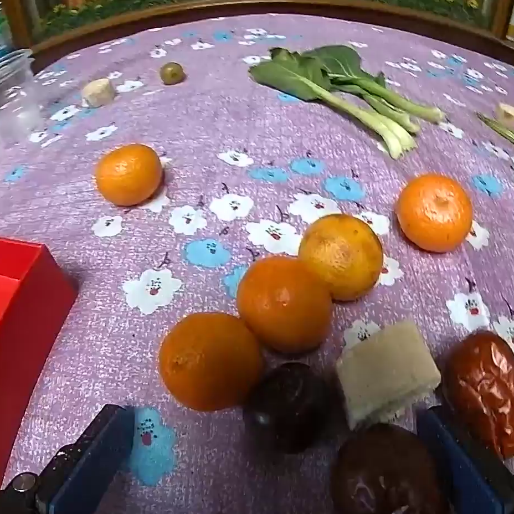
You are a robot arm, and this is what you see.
**answer left or right: which way must the pale cut block near (388,373) move to be horizontally centred in the image?**
Left.

**Does the small dark plum have a width above 0.6 in? Return a boolean.**
True

**in this photo, which way does the glossy red date near (488,392) have to slide to end up at the dark brown date near (391,500): right or left?**
Left.

**From the camera's view, to reach the glossy red date near (488,392), which way must the small dark plum travel horizontally?**
Right.

